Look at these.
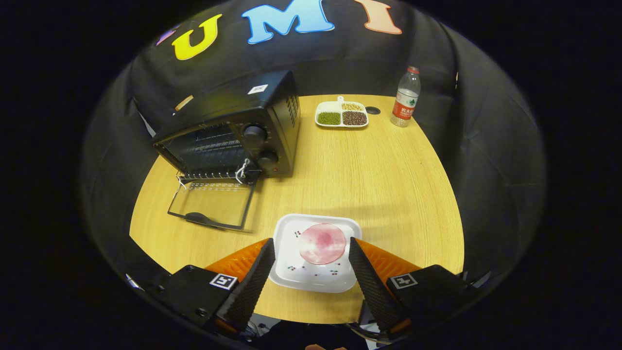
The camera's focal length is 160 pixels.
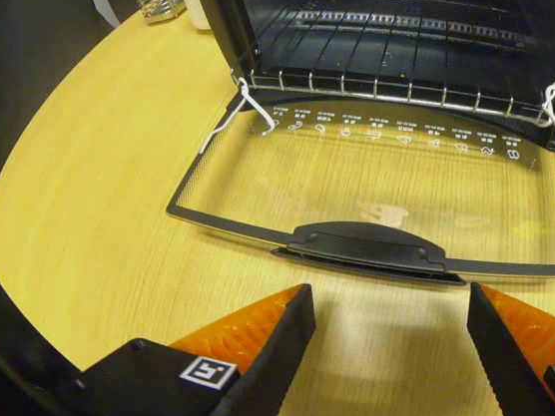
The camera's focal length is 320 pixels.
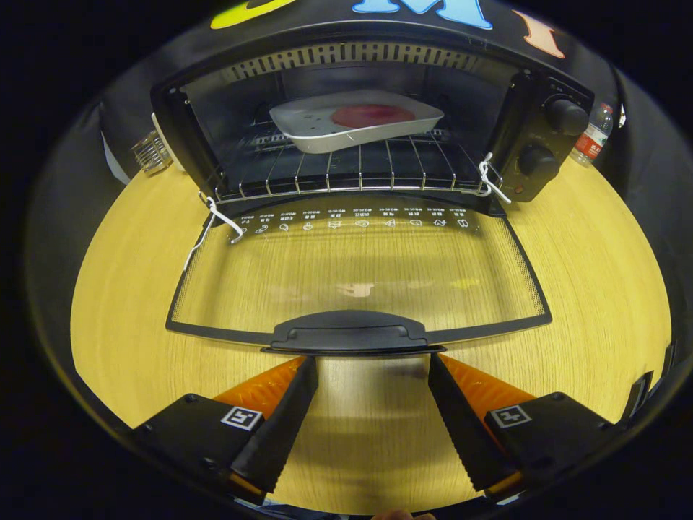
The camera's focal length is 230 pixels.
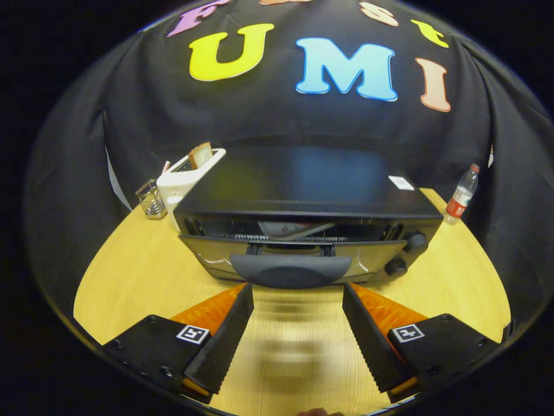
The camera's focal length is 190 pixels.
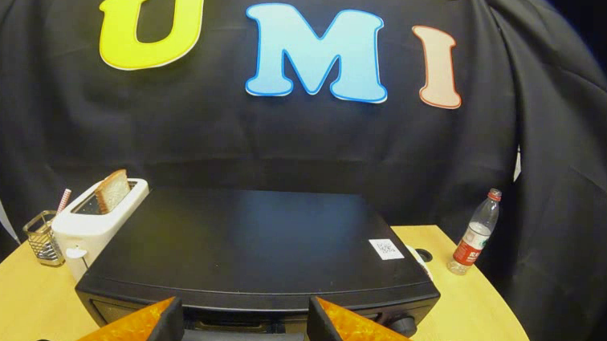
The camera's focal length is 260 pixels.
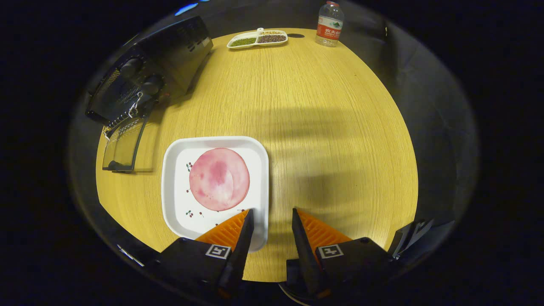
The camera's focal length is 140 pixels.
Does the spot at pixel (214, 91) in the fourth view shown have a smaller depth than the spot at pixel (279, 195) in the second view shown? Nope
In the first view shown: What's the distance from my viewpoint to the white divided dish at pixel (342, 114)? Approximately 44.1 centimetres
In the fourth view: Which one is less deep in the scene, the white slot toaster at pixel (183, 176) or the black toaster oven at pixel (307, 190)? The black toaster oven
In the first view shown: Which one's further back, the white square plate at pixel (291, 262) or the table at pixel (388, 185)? The table
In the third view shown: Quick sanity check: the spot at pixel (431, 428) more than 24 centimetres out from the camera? Nope
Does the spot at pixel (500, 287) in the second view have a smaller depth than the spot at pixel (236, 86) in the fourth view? Yep
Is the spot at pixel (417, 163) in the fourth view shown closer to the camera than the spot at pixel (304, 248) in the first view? Nope
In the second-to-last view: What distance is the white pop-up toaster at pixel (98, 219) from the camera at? Approximately 25.6 centimetres
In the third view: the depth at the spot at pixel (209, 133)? Approximately 15.9 centimetres
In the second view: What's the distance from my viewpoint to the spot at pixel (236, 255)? Approximately 23.2 centimetres
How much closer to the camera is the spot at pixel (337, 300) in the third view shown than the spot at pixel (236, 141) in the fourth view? 48.0 centimetres
